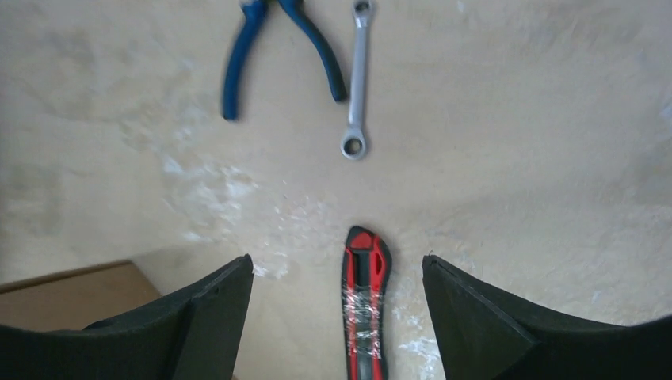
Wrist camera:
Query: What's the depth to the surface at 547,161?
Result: 25.9cm.
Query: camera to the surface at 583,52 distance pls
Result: 25.6cm.
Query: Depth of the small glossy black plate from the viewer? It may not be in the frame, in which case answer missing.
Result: missing
